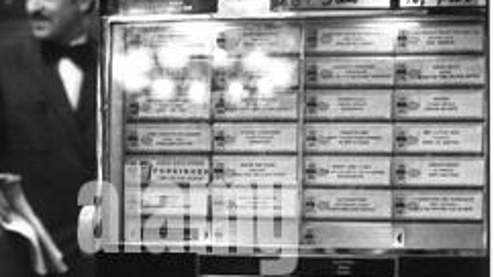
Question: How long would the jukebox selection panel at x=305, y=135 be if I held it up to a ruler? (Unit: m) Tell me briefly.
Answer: Around 0.37 m long.

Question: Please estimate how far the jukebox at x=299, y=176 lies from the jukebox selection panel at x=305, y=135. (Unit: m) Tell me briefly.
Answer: 0.04 m or so.

